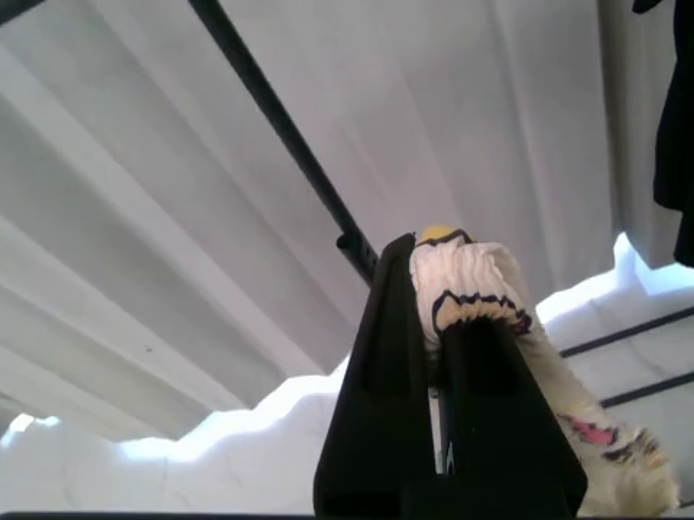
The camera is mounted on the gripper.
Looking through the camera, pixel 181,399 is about 139.2 centimetres away.
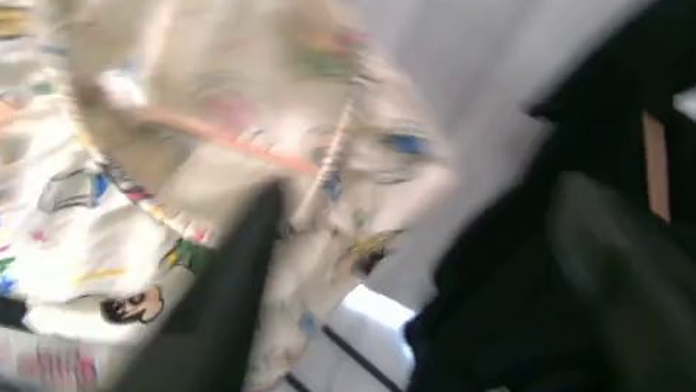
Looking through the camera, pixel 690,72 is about 36.2 centimetres away.
